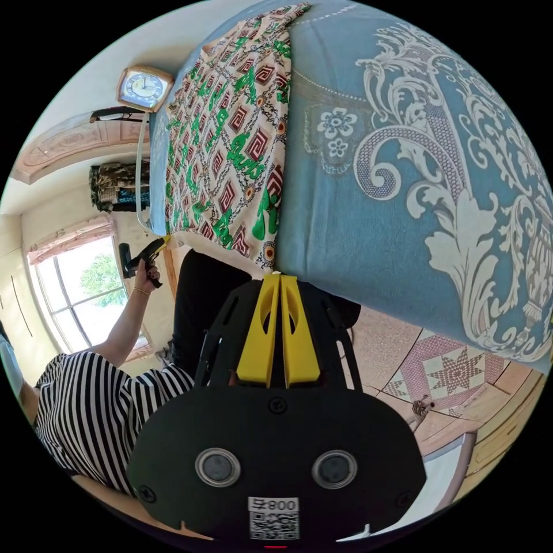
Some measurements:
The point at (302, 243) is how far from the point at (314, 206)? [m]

0.036

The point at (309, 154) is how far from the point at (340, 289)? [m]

0.125

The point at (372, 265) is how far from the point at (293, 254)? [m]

0.076

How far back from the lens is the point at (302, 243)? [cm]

14.9

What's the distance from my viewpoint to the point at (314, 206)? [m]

0.130

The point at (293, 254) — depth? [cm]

15.9

